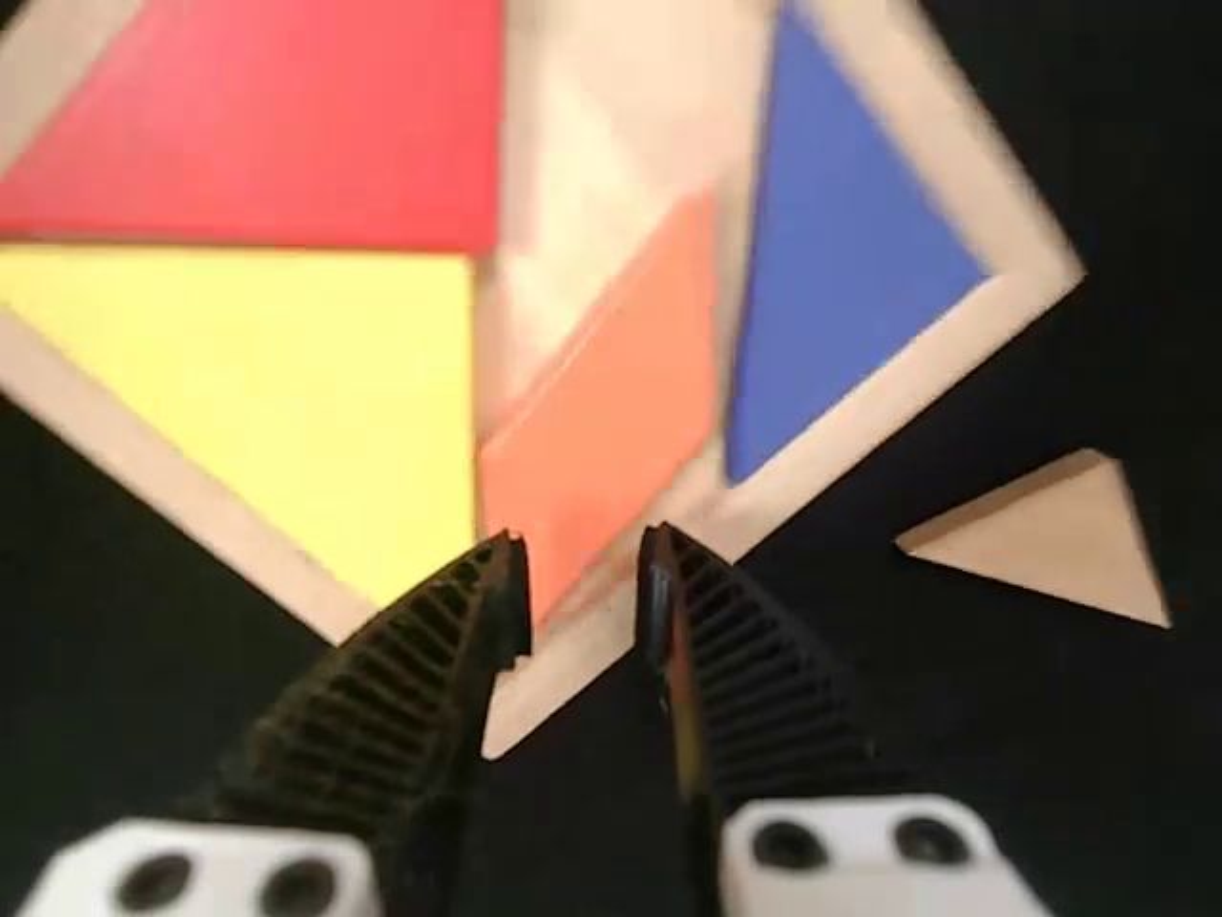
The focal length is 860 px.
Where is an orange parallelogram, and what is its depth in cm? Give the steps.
Position in the image: (613, 409)
Opposite edges: (557, 357), (685, 463)
Apparent size = √((685 - 557)² + (463 - 357)²) = 166 px
Real size ≈ 2.7 cm
Depth = focal length · real size / apparent size = 860 · 2.7 / 166 = 14.0 cm
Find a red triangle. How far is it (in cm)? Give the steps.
Position in the image: (285, 125)
Opposite edges: (56, 114), (497, 127)
Apparent size = √((497 - 56)² + (127 - 114)²) = 441 px
Real size ≈ 5.9 cm
Depth = focal length · real size / apparent size = 860 · 5.9 / 441 = 11.5 cm
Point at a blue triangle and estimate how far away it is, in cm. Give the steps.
Position in the image: (842, 251)
Opposite edges: (752, 240), (984, 267)
Apparent size = √((984 - 752)² + (267 - 240)²) = 234 px
Real size ≈ 3.6 cm
Depth = focal length · real size / apparent size = 860 · 3.6 / 234 = 13.2 cm
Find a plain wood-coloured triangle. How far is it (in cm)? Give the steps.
Position in the image: (1053, 545)
Opposite edges: (1031, 589), (1069, 455)
Apparent size = √((1069 - 1031)² + (589 - 455)²) = 139 px
Real size ≈ 2.4 cm
Depth = focal length · real size / apparent size = 860 · 2.4 / 139 = 14.8 cm
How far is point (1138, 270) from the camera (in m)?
0.138
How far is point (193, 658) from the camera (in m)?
0.150
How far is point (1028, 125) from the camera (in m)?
0.129
